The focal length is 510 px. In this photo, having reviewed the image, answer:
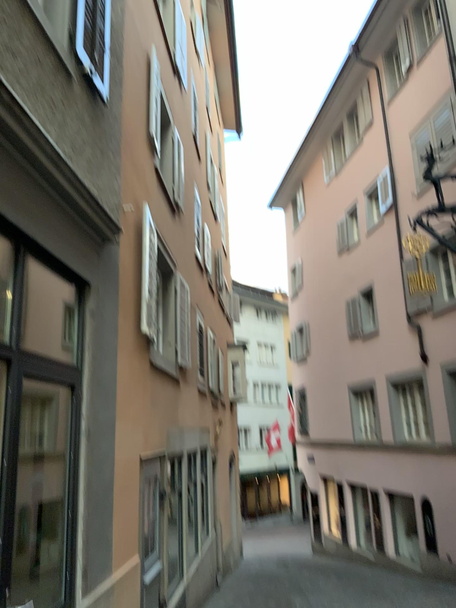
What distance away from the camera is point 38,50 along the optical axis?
10.4 ft

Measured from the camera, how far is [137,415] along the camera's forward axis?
16.0ft

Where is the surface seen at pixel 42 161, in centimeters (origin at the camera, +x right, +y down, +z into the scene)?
(-110, -83, 301)

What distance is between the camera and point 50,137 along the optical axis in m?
3.19

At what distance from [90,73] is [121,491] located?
11.3 ft

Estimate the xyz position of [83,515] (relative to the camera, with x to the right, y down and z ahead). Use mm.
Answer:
(-1020, 1490, 3564)

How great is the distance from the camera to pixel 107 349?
163 inches

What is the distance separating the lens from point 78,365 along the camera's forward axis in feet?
12.0

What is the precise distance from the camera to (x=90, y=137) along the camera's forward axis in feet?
13.4

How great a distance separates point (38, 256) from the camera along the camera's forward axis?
3092 millimetres

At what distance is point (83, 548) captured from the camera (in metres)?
3.53

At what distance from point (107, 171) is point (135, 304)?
127cm

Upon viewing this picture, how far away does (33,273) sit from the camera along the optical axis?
3061mm

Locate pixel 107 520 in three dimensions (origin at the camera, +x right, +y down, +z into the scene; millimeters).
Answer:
(-956, 1706, 3990)
